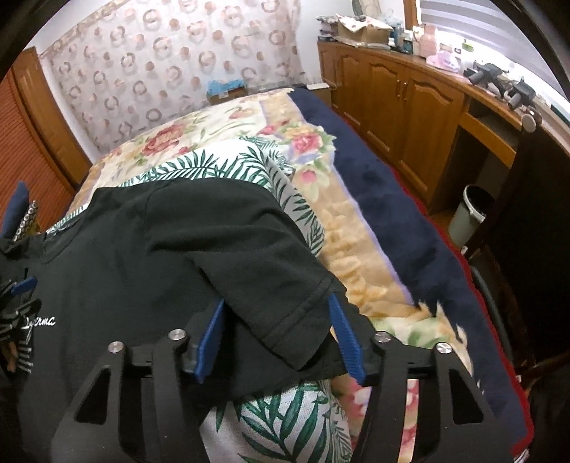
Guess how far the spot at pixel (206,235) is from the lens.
14.6cm

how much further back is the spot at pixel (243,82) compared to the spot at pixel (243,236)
140.6cm

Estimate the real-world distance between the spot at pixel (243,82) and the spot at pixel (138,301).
199.5cm

